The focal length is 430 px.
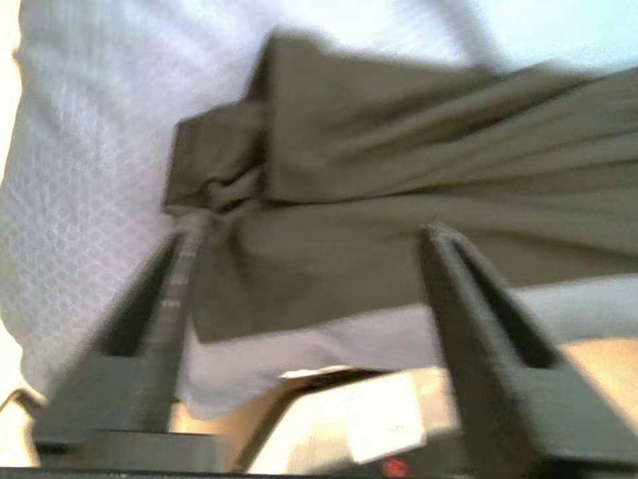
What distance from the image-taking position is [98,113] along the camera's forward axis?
0.241 m

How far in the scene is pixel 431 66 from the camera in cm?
27.0

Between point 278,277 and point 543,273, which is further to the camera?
point 543,273

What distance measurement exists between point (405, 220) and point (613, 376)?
1075 millimetres

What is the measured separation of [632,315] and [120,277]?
1.312 feet

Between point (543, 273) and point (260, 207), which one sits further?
point (543, 273)

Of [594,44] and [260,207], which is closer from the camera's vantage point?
[260,207]

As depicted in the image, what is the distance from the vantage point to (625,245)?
1.040ft

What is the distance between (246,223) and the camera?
21.1 centimetres

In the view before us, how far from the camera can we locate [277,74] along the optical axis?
0.228 metres

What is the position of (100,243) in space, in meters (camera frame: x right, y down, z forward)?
(-0.123, 0.002, 0.231)

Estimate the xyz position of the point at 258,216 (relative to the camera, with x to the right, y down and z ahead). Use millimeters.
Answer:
(-32, -12, 220)

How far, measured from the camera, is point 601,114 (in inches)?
12.23

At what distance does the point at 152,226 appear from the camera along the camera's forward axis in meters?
0.236

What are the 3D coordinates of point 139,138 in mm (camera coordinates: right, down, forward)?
(-101, -57, 235)

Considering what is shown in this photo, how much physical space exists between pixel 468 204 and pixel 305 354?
0.474 ft

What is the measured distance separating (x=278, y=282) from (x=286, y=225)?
0.101 ft

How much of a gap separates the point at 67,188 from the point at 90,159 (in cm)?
2.1

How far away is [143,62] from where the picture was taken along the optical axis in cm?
25.3

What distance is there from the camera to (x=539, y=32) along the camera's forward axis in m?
0.344

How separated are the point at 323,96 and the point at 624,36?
0.292 meters
